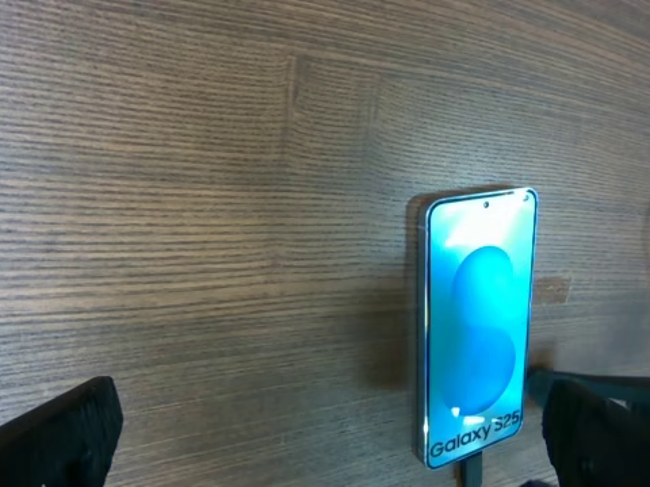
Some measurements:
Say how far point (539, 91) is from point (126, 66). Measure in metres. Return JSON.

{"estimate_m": 0.191}

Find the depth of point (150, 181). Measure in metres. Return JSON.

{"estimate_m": 0.151}

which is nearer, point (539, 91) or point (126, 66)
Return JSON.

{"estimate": "point (126, 66)"}

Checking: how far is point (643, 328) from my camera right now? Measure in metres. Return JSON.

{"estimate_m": 0.307}

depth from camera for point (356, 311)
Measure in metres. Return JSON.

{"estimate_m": 0.197}

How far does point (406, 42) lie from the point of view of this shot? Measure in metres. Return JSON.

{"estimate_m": 0.182}

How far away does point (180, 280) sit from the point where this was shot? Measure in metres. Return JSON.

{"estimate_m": 0.162}

